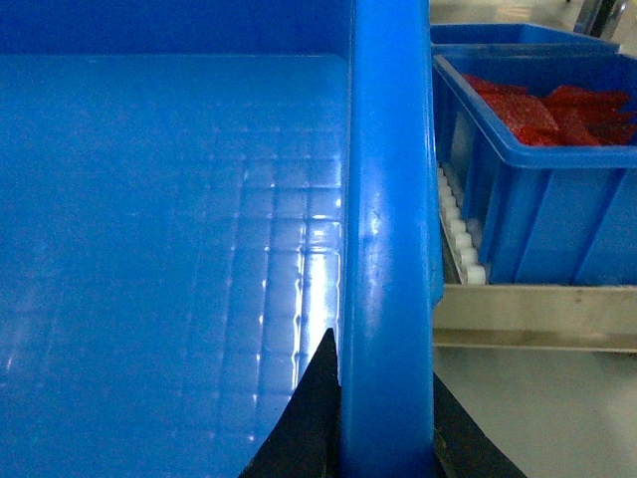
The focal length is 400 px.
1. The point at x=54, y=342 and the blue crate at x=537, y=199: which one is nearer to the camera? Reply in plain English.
The point at x=54, y=342.
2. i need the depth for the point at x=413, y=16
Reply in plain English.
Roughly 9.1 centimetres from the viewpoint.
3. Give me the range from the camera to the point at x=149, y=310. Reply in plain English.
Approximately 23.7 centimetres.
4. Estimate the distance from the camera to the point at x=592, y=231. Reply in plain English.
Maybe 41.4 centimetres.
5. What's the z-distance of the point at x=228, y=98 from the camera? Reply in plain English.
The depth is 28.2 centimetres.
